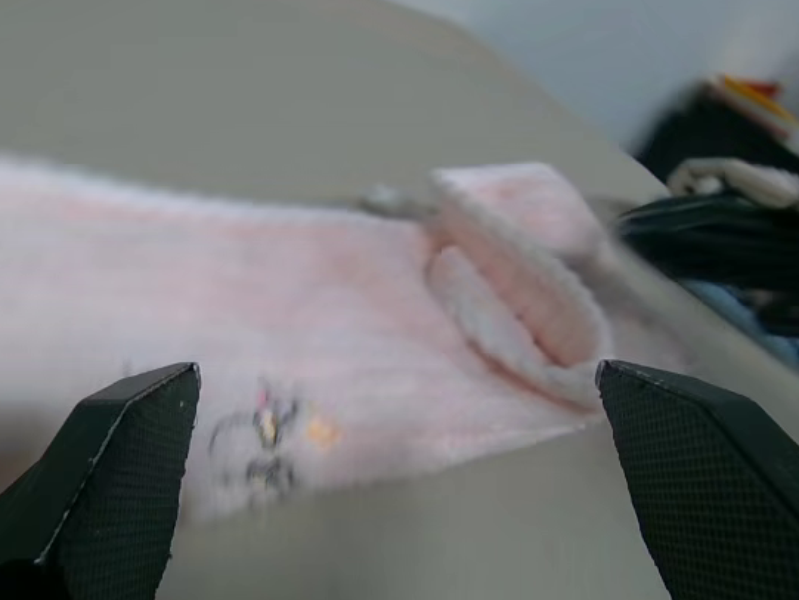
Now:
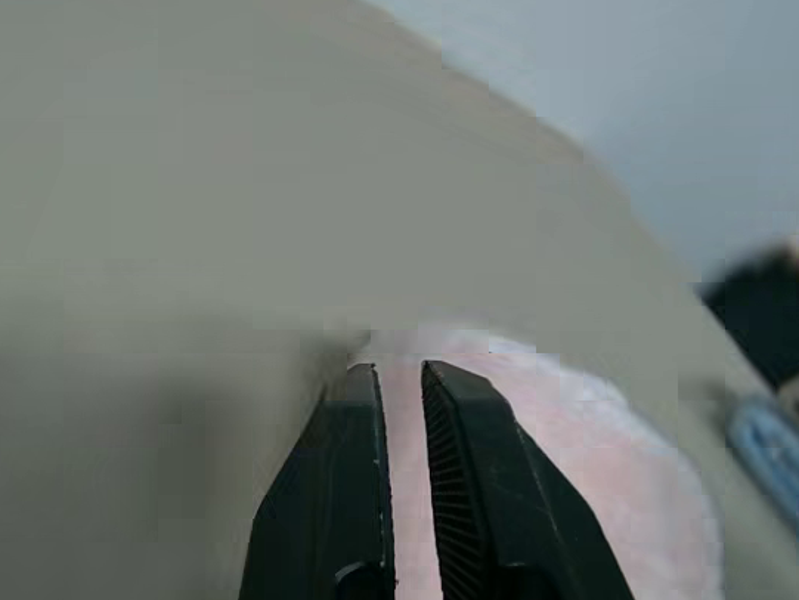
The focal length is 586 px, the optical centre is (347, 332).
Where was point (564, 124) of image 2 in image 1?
[450, 11]
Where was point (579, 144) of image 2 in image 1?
[471, 27]
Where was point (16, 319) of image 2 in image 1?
out of view
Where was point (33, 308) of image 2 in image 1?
out of view
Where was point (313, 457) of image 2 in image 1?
on the gripper
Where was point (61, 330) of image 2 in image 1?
out of view
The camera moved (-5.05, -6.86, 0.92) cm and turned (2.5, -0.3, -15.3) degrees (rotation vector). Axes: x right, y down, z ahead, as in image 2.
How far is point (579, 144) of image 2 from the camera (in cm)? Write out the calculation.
Match in image 1: (471, 27)
Lens distortion: small
Without the rotation = (471, 27) rotated by (-2.5, 0.3, 15.3) degrees = (543, 101)
Parallax in y = 101 - 144 = -43 px
Pixels from centre = 101 - 332 = -231 px
Depth = (focal length × move down - pixels from centre × move ahead) / parallax = (586 × (-6.86) - (-231) × 0.92) / (-43) = (-4019.96 - (-212.52)) / (-43) = -3807.44 / (-43) = 88.5 cm
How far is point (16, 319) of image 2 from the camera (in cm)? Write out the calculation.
Match in image 1: out of view, so can't triangulate
Depth by eye ≈ 14.9 cm
